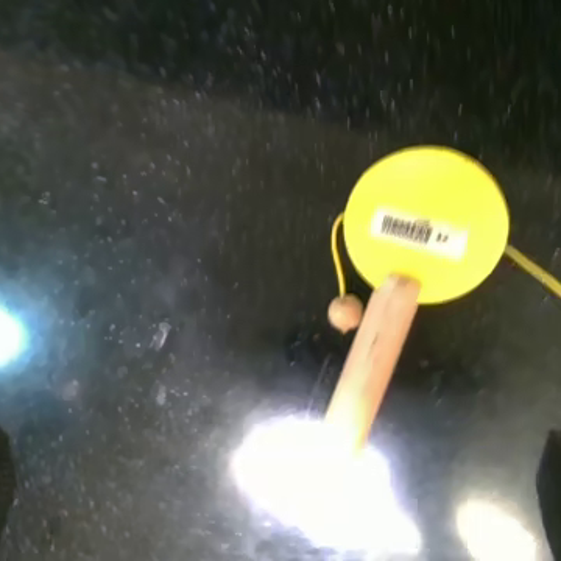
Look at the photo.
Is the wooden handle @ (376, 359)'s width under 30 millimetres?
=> Yes
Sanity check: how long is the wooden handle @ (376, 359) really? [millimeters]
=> 53 millimetres
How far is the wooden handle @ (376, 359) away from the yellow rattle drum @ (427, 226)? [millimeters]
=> 44 millimetres
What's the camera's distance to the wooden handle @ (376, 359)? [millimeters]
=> 156 millimetres
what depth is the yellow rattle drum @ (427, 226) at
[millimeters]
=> 157 millimetres
